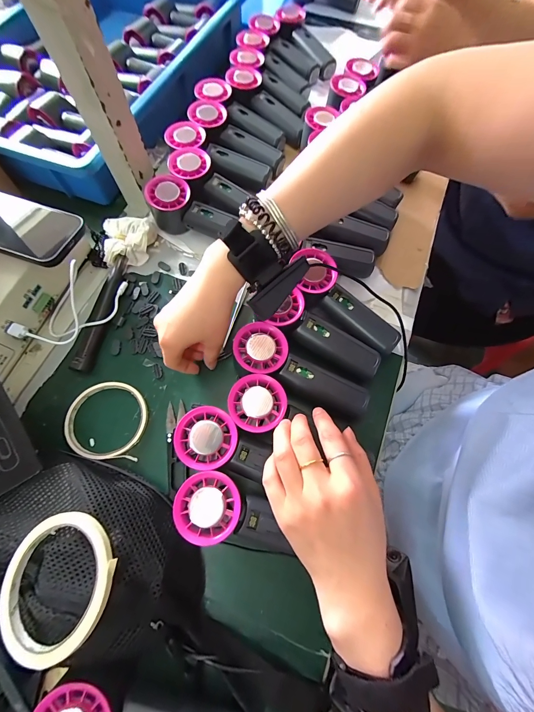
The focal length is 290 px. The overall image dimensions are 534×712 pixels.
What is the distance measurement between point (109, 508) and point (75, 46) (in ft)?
1.401

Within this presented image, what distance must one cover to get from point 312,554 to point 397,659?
77mm

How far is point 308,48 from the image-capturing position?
0.542 m

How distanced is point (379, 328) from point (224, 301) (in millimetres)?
188

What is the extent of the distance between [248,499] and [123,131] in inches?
17.26

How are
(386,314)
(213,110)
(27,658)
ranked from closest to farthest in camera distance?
(27,658) < (386,314) < (213,110)

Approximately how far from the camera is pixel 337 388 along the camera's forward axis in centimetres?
31.5

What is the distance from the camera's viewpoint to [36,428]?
0.324m

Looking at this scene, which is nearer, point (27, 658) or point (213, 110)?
point (27, 658)

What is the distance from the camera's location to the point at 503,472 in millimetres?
200

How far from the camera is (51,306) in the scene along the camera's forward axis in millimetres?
368

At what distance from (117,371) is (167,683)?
0.290 meters

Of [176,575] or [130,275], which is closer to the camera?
[176,575]

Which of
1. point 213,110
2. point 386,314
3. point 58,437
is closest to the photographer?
point 58,437

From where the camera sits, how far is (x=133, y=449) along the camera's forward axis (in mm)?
318

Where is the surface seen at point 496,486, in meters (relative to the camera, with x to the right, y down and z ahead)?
(0.157, 0.089, 0.199)

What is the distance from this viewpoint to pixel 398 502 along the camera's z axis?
0.342m

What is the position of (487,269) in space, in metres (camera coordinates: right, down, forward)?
(0.399, -0.157, 0.529)

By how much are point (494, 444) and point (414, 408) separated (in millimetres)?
222

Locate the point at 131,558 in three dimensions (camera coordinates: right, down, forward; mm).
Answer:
(-112, 166, 241)

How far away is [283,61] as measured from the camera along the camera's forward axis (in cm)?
52.1

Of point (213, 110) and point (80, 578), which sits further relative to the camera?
point (213, 110)

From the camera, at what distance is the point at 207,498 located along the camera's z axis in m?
0.259
